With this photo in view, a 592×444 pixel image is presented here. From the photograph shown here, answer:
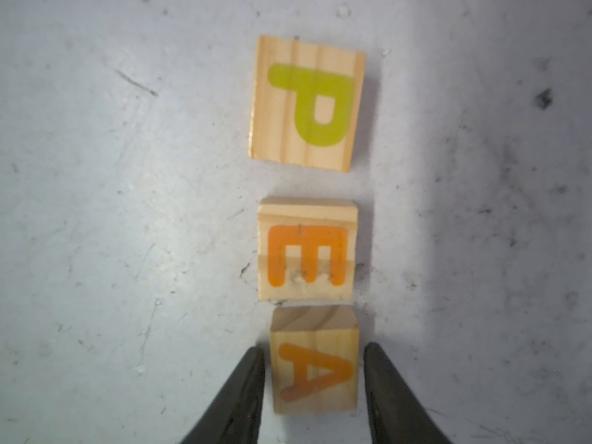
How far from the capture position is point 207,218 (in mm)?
89

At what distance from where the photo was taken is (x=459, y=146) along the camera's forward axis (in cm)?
8.2

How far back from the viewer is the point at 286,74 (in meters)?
0.066

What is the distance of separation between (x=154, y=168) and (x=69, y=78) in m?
0.034

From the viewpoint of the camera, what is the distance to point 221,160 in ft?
0.278

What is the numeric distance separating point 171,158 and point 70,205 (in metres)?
0.038

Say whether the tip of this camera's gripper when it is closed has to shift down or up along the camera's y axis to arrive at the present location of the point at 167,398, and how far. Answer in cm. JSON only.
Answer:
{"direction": "down", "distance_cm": 1.7}

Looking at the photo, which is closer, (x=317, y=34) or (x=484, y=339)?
(x=317, y=34)

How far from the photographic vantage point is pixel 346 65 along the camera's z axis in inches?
2.56

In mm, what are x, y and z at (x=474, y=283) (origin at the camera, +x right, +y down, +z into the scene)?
(69, 22, 92)

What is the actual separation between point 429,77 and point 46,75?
121 mm

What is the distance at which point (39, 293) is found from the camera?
0.096m

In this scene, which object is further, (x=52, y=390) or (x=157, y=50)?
(x=52, y=390)

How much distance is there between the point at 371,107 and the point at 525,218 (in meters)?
0.069

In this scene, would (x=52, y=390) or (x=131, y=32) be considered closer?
(x=131, y=32)

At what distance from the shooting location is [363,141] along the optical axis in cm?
8.3

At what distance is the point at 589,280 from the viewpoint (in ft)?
0.299

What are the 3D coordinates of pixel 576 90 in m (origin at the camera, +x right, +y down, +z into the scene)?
(0.095, -0.042, 0.077)

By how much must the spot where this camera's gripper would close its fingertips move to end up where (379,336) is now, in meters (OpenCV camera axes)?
(0.026, -0.007, 0.002)

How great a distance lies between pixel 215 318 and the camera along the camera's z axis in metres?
0.097

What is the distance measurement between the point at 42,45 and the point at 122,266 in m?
0.068

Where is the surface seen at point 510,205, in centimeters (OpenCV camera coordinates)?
(7.9, -0.6, 8.6)

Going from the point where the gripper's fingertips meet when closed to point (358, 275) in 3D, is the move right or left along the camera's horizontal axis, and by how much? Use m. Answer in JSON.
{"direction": "right", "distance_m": 0.017}

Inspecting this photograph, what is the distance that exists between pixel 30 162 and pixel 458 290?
155mm

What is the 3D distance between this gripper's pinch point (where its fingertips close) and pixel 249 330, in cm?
2.6
